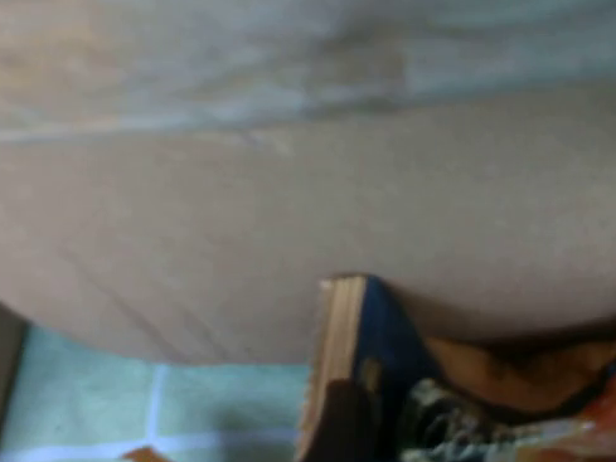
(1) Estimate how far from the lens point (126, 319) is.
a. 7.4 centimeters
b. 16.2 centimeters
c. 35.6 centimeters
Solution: b
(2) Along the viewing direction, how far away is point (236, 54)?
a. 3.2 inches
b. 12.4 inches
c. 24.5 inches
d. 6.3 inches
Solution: a
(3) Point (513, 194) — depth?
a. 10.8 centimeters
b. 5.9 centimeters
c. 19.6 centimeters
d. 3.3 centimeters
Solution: a
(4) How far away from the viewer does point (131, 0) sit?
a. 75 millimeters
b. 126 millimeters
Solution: a
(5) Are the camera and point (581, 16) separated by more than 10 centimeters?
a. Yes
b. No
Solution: b
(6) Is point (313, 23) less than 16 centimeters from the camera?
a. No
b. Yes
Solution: b
